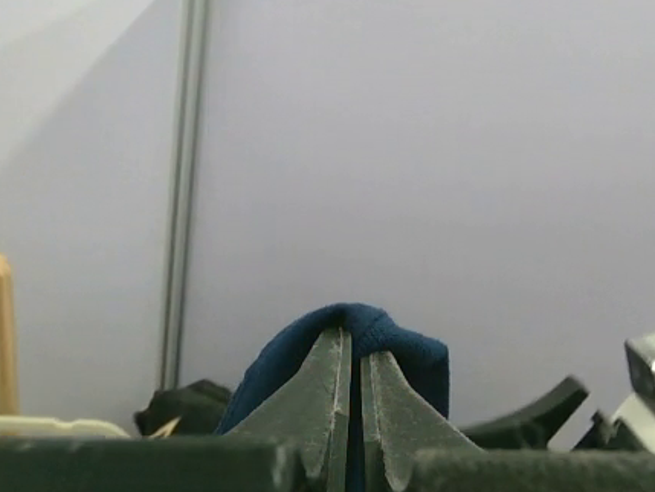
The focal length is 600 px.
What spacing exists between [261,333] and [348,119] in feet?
1.139

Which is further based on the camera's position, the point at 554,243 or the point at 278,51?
the point at 278,51

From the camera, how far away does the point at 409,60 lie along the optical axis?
0.761 meters

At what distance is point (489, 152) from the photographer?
29.00 inches

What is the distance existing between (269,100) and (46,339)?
1.421ft

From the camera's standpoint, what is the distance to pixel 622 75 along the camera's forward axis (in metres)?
0.666

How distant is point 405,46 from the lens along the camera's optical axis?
76.2 cm

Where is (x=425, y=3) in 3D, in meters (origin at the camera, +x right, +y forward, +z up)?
(0.121, 0.744, 0.300)

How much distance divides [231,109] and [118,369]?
0.419m

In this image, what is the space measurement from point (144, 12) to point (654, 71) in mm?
632

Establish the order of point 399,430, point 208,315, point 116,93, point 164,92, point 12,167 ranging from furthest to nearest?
point 208,315, point 164,92, point 116,93, point 12,167, point 399,430

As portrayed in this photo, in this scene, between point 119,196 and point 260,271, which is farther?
point 260,271

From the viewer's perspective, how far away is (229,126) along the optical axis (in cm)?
88.1

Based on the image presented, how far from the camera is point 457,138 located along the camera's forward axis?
751 mm

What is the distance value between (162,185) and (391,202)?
0.347 metres

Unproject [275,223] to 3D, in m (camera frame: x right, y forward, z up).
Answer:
(-0.075, 0.876, 0.032)

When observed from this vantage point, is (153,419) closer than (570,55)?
No

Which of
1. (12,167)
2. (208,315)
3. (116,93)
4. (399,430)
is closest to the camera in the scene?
(399,430)

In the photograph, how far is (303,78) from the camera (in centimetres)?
82.4

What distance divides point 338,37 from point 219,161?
9.87 inches

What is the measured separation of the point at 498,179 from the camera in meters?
0.736

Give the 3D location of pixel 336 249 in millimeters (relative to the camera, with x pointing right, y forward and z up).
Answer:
(13, 841, -6)

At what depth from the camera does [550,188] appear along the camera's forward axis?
0.713m
